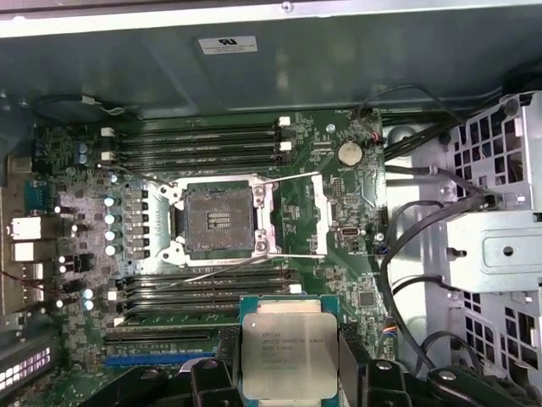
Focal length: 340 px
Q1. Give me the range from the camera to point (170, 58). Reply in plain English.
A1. 19.2 centimeters or so.

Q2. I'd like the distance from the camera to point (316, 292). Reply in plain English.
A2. Roughly 28.5 centimeters.

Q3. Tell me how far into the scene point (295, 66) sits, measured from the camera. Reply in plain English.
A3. 21.0 centimeters from the camera.

